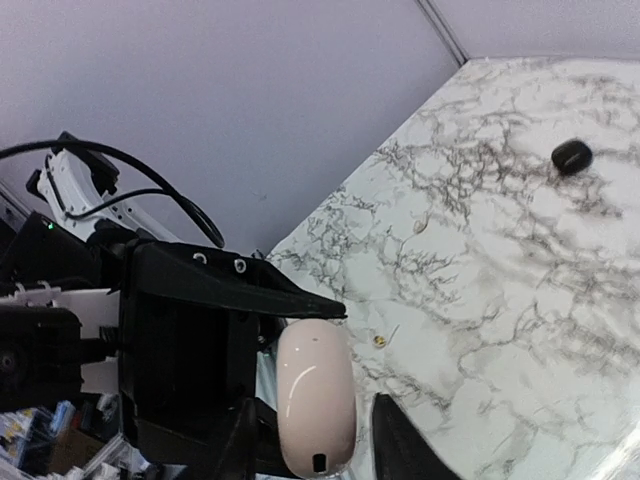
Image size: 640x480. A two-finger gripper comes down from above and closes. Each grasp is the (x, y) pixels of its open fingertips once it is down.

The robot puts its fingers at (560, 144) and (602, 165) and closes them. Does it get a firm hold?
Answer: Yes

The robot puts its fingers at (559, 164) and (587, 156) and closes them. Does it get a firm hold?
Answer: No

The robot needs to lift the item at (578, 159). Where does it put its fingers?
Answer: [[546, 168], [600, 153]]

